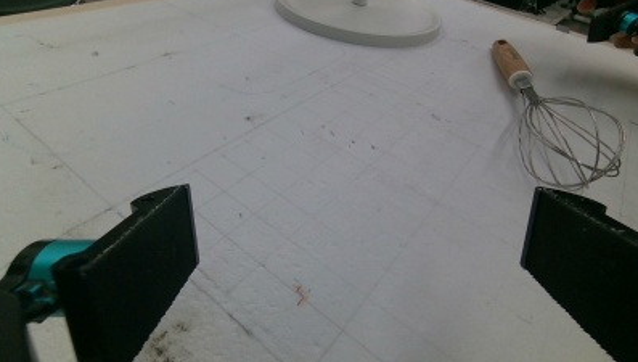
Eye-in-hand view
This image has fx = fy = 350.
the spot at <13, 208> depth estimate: 169 mm
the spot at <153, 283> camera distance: 78 mm
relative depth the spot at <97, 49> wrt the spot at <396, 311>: 143 mm
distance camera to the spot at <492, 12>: 537 mm
